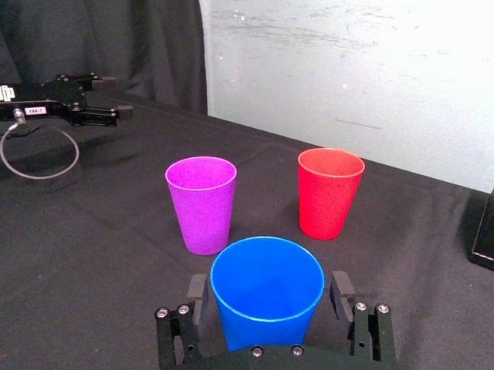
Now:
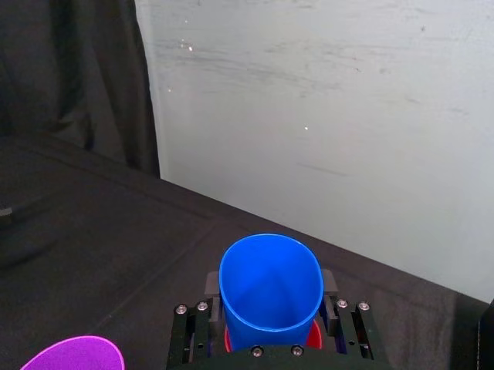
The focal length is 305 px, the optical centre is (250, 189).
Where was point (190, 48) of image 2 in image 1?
[242, 18]
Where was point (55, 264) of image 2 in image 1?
[152, 161]
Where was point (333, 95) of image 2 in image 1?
[371, 53]
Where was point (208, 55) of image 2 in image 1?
[258, 22]
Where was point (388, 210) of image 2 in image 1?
[418, 159]
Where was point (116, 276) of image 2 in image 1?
hidden
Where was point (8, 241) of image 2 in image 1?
[114, 149]
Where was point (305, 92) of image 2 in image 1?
[345, 52]
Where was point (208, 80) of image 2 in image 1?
[257, 46]
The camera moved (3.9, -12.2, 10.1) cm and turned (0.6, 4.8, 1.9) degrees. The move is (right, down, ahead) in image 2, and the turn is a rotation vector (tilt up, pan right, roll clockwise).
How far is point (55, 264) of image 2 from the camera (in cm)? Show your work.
Same point in image 1: (152, 161)
Lens distortion: small
Corrected for the turn = (152, 161) rotated by (-0.6, -4.8, -1.9) degrees = (122, 167)
Disparity in y = 167 - 264 = -97 px
Pixels from centre = 167 - 189 = -22 px
Depth = (focal length * move down - pixels from centre * move ahead) / disparity = (305 * (-12.2) - (-22) * 10.1) / (-97) = (-3721 - (-222.2)) / (-97) = -3498.8 / (-97) = 36.1 cm
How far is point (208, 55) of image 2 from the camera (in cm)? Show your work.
Same point in image 1: (258, 22)
Lens distortion: small
Corrected for the turn = (258, 22) rotated by (-0.6, -4.8, -1.9) degrees = (227, 26)
Disparity in y = 26 - 55 = -29 px
Pixels from centre = 26 - 189 = -163 px
Depth = (focal length * move down - pixels from centre * move ahead) / disparity = (305 * (-12.2) - (-163) * 10.1) / (-29) = (-3721 - (-1646.3)) / (-29) = -2074.7 / (-29) = 71.5 cm
